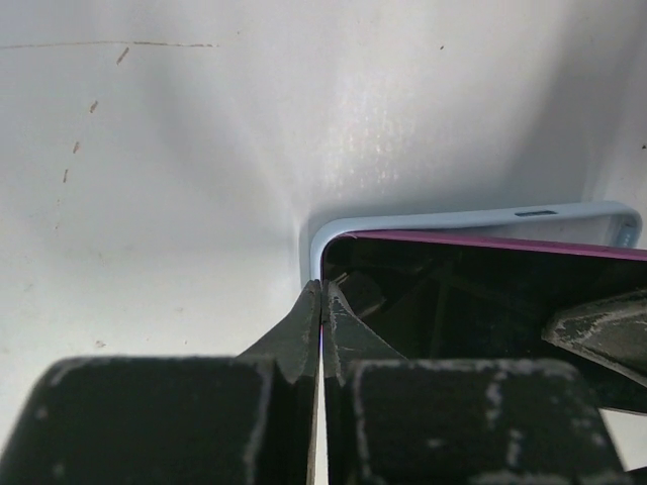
The range from the camera to point <267, 121> is 6 in.
The range from the camera to point <541, 158> is 7 in.
The range from the camera to point <389, 32> is 6 in.
The range from the camera to point <190, 58> is 5 in.
